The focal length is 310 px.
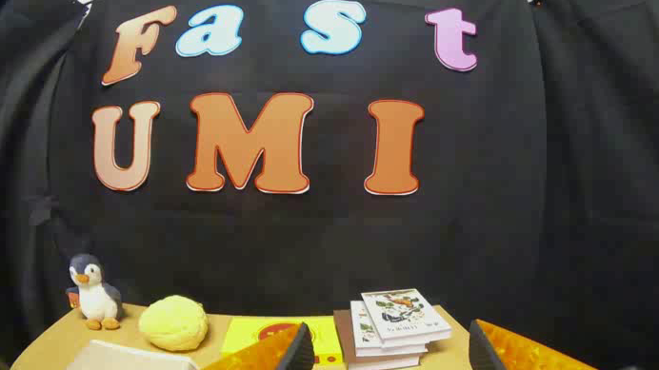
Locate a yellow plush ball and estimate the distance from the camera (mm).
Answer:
(174, 322), 567 mm

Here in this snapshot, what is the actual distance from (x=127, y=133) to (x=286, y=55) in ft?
2.009

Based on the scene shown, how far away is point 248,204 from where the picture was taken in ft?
3.000

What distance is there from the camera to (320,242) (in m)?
0.921

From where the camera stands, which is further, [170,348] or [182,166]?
[182,166]

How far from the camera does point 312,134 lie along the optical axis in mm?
913

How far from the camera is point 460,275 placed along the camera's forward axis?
927 mm

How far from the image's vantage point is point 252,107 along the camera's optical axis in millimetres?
905

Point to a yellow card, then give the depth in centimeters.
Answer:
(262, 328), 66.4 centimeters

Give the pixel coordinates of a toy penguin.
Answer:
(93, 292)

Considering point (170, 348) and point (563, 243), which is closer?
point (170, 348)

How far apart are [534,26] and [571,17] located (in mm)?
195

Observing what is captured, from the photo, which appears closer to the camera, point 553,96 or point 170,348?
point 170,348

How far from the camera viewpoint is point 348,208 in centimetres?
92.1

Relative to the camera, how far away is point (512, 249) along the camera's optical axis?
93.3 cm

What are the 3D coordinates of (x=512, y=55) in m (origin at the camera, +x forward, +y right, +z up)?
(0.927, 0.651, 0.574)

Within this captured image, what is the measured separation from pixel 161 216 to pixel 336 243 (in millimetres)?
579

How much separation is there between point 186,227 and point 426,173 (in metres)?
0.778

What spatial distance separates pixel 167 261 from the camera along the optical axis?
914 mm

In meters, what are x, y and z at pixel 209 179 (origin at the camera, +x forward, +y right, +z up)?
(0.905, -0.365, 0.023)
